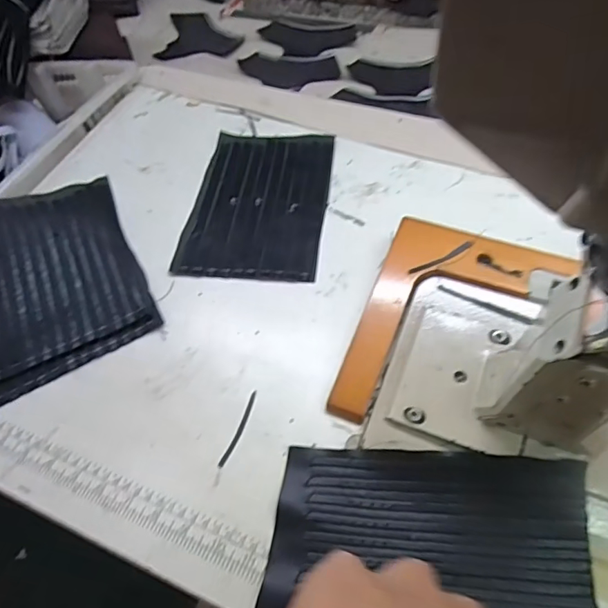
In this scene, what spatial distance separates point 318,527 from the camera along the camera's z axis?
0.360 metres

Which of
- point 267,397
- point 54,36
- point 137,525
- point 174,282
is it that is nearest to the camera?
point 137,525

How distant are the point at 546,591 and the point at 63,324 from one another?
0.441 metres

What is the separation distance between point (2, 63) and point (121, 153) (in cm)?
25.2

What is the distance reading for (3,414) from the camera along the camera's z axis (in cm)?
43.0

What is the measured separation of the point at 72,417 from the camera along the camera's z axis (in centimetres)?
42.2

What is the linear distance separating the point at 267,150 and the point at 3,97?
0.428m

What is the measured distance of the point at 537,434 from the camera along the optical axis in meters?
0.366

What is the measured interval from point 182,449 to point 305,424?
0.100 meters

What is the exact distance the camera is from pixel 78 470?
1.310ft

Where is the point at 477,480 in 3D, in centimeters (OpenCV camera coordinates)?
(12.5, 12.8, 36.4)

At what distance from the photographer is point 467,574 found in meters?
0.342

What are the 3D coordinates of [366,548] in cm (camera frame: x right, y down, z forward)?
(4.4, 17.0, 35.2)

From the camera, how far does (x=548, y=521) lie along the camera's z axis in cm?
34.7

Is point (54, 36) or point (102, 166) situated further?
point (54, 36)

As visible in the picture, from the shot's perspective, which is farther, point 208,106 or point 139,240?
point 208,106

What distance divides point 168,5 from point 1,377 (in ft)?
2.624

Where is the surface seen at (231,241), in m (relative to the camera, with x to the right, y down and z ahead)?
(-0.074, -0.064, 0.516)

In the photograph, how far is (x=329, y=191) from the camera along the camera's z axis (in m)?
0.543

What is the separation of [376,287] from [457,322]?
76mm

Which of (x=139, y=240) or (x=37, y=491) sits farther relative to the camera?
(x=139, y=240)

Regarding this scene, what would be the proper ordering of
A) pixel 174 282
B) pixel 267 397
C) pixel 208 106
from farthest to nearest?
1. pixel 208 106
2. pixel 174 282
3. pixel 267 397

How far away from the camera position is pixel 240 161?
22.64 inches
